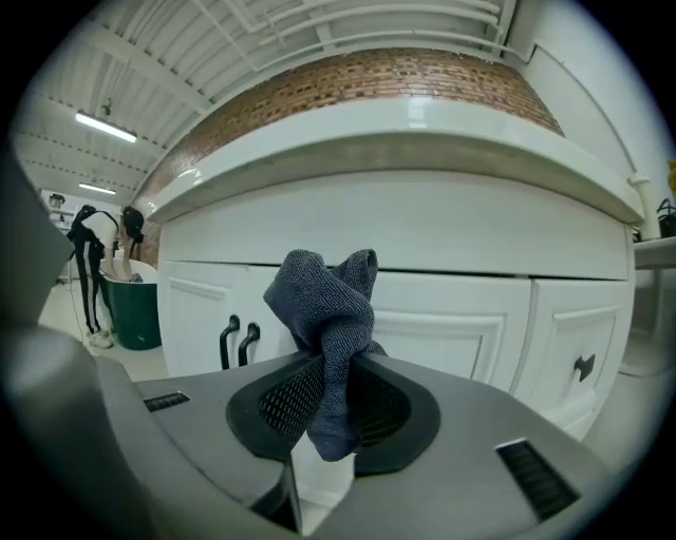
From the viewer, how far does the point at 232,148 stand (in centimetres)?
13.6

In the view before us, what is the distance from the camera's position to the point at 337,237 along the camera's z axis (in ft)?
0.47

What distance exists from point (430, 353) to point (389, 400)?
0.272 feet

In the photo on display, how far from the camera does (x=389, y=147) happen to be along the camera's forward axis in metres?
0.11

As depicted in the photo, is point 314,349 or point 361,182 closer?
point 314,349

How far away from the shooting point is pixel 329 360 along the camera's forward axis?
8.7cm

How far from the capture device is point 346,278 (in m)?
0.10

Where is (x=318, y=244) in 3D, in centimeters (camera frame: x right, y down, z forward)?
(-1.8, -2.3, 14.8)

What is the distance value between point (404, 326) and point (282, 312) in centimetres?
9.7

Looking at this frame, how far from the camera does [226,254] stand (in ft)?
0.61

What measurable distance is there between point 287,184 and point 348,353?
6.83 inches

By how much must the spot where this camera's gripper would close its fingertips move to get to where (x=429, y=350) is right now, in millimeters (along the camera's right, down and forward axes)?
(86, 18, 10)

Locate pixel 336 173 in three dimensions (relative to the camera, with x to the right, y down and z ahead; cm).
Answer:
(-0.1, -9.4, 14.4)

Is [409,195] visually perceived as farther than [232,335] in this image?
No

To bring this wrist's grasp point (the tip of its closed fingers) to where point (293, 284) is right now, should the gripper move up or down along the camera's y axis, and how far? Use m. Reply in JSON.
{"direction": "up", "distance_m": 0.043}

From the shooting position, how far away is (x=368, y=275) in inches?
3.86

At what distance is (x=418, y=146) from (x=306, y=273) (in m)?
0.13

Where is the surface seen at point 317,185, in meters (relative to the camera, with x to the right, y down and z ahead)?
(-0.021, -0.085, 0.150)

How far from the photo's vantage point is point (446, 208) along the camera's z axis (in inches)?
4.56

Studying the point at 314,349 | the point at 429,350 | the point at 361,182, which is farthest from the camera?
the point at 361,182

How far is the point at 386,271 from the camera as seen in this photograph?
5.11 inches

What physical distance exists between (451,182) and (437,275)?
8.4 cm

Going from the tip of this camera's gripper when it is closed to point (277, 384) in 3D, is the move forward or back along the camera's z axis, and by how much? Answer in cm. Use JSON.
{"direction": "back", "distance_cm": 5.0}

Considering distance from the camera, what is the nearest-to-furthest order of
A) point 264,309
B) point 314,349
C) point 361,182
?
point 314,349 → point 361,182 → point 264,309

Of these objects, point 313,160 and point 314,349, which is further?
point 313,160

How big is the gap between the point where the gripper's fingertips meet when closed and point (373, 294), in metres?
0.05

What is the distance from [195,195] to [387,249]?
271 millimetres
